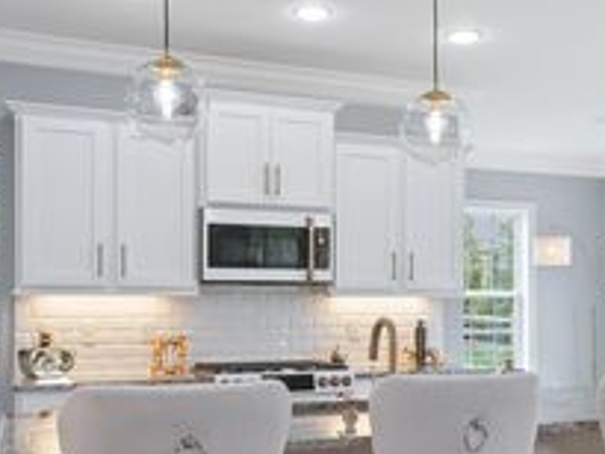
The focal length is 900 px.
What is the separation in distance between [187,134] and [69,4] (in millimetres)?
1698

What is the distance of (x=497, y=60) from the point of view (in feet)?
17.0

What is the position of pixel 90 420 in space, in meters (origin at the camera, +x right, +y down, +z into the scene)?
(-0.43, 0.39, 1.83)

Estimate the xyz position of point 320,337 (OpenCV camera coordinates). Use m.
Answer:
(0.12, 0.67, 5.40)

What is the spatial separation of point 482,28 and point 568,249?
3.46 meters

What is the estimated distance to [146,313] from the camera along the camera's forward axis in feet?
16.7

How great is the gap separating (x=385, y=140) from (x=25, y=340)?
2.32 metres

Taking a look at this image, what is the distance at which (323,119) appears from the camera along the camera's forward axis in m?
5.22

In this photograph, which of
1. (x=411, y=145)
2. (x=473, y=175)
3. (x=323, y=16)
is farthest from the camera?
(x=473, y=175)

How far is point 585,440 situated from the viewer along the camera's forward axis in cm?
293

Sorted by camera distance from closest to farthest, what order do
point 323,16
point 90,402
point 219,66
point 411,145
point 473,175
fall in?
point 90,402
point 411,145
point 323,16
point 219,66
point 473,175

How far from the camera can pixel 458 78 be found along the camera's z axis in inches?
220

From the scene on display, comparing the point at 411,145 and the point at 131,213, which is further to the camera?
the point at 131,213

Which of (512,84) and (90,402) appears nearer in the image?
(90,402)

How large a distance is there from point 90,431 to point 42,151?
312cm

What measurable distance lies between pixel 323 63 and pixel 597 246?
425 cm

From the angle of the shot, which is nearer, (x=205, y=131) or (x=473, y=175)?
(x=205, y=131)

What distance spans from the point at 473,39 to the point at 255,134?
50.8 inches

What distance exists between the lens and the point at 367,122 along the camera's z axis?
565cm

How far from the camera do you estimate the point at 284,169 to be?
5.10 m

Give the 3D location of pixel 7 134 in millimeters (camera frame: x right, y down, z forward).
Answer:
(-1543, -479, 4937)

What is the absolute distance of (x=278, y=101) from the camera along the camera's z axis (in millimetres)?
5120

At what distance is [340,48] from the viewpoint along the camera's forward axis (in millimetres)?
4977
